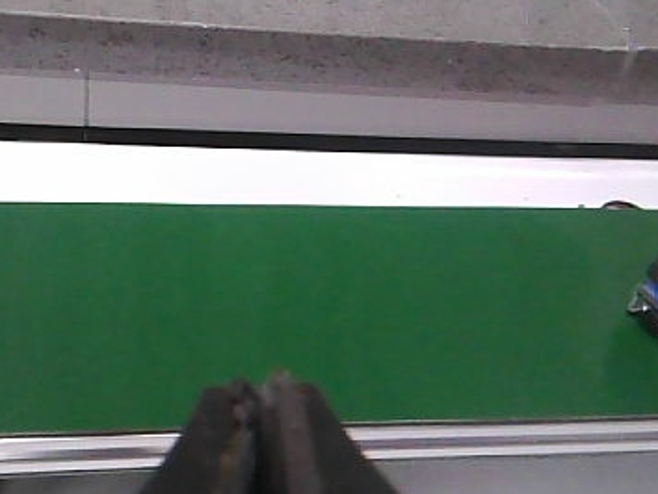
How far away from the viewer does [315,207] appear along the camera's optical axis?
486 millimetres

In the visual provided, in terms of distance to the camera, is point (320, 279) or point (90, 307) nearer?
point (90, 307)

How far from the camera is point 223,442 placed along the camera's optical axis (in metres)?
0.097

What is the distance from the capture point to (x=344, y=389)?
38.9 centimetres

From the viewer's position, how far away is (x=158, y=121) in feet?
2.060

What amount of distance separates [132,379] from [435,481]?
0.165 m

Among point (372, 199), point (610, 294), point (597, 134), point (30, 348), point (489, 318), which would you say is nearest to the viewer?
point (30, 348)

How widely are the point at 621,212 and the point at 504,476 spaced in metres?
0.166

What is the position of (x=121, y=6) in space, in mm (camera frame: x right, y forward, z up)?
(-133, 576, 155)

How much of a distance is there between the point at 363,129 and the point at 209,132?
0.369 ft

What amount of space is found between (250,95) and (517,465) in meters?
0.304

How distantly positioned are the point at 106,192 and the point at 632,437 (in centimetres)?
34.2

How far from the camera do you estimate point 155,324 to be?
398mm

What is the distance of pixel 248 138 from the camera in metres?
0.651

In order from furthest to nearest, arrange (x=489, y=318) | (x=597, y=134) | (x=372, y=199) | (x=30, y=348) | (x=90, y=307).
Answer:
(x=597, y=134)
(x=372, y=199)
(x=489, y=318)
(x=90, y=307)
(x=30, y=348)

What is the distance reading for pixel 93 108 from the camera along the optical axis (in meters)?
0.611

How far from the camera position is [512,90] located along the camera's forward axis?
655mm

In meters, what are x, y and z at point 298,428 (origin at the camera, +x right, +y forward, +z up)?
(-0.003, 0.101, -0.020)

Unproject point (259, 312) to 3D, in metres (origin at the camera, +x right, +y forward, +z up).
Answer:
(-0.032, 0.417, -0.030)

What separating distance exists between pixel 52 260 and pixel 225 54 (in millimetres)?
228

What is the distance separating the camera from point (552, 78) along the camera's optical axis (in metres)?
0.653

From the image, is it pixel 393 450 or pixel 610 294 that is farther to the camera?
pixel 610 294

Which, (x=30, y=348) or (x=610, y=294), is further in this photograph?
(x=610, y=294)
